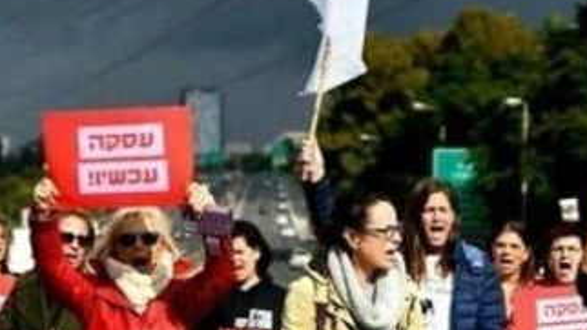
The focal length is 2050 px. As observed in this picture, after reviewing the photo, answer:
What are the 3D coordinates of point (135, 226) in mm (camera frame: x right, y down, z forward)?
(-543, 213, 7064)

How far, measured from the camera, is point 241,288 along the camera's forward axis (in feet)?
31.2

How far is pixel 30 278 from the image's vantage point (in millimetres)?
8899

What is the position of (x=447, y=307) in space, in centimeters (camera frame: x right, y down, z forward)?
(62, 57, 825)

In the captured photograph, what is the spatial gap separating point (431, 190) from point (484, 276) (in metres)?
0.45

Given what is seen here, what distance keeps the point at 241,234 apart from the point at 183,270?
1.08 m

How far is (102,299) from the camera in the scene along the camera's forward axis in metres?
7.05

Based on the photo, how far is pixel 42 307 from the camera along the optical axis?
348 inches

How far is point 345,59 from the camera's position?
8.32 meters

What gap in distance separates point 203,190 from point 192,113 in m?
0.32

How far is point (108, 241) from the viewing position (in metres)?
7.14

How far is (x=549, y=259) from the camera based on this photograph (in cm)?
973

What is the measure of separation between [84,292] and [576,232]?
11.0ft

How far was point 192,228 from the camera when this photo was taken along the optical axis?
715 cm

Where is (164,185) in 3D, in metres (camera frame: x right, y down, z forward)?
(-0.45, 0.07, 7.11)

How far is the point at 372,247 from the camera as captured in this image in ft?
24.3

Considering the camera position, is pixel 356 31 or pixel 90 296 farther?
pixel 356 31

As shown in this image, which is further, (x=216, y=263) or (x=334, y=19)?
(x=334, y=19)

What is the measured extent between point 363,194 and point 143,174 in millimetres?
844

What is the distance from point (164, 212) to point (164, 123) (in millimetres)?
330

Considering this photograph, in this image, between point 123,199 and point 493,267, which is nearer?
point 123,199
